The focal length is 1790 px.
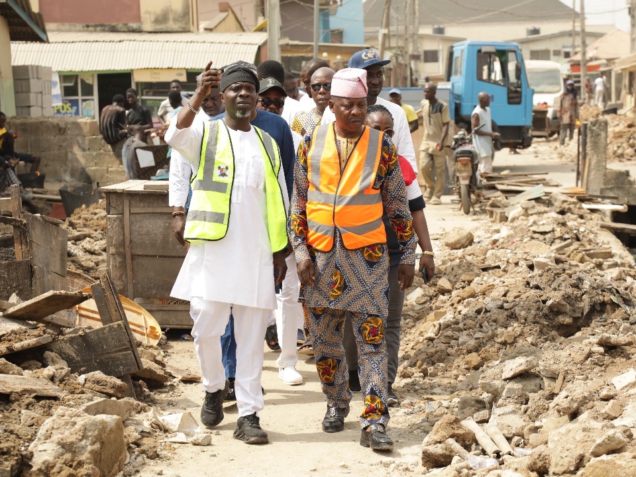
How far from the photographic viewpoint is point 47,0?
59979 millimetres

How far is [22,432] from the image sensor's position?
8406mm

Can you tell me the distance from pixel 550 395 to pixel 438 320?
4676 mm

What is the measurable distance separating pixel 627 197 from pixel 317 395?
765 inches

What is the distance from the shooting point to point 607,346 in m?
10.5

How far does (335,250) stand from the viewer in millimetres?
9298

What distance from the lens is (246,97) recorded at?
31.6ft

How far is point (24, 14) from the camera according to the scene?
3149cm

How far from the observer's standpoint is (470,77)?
4215 centimetres

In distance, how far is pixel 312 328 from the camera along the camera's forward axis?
970 cm

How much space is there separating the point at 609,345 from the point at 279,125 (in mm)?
2362

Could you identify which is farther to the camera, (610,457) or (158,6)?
(158,6)

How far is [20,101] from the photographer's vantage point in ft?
113

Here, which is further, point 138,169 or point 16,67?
point 16,67

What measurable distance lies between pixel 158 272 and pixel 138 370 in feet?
12.4

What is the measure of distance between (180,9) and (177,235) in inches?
1963

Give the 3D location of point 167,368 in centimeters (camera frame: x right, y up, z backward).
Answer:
(-103, -90, -1232)

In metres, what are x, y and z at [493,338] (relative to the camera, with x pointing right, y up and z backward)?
(1.25, -0.71, -12.84)

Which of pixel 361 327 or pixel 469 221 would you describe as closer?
pixel 361 327

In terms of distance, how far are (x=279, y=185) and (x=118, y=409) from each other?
1517mm

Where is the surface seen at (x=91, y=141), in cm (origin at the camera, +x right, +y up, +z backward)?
(-384, 164, -3035)

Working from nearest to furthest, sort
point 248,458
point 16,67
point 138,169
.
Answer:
point 248,458 → point 138,169 → point 16,67

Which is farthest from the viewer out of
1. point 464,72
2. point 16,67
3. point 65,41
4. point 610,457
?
point 65,41
